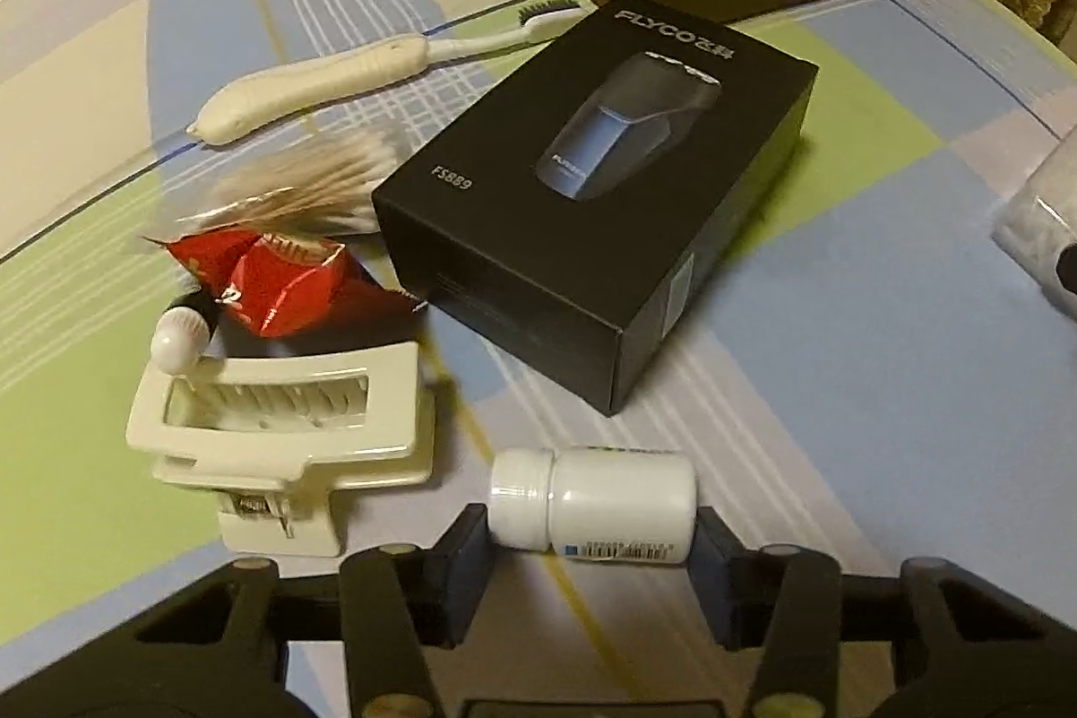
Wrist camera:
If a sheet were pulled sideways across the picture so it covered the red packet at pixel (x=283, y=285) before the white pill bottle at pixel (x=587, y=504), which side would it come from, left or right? Left
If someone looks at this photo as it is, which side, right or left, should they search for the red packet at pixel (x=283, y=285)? Left
